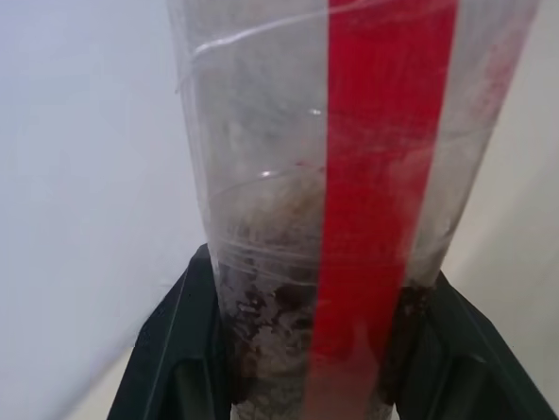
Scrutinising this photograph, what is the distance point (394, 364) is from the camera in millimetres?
67

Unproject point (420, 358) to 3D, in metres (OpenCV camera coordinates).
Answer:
(0.025, 0.026, 0.066)

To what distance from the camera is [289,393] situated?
6.4 centimetres

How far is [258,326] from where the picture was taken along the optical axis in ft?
0.20

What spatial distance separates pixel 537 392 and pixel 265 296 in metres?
0.05

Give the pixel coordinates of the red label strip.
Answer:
[375,174]

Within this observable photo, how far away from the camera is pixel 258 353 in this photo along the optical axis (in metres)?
0.06

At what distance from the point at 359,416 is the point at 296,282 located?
31 mm

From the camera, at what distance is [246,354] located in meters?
0.06

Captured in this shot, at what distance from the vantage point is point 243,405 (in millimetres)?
67

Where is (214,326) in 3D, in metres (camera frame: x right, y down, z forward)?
(-0.011, 0.020, 0.062)

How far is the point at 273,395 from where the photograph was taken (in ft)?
0.21

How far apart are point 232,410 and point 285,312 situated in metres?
0.02

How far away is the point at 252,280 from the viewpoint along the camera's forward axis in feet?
0.20
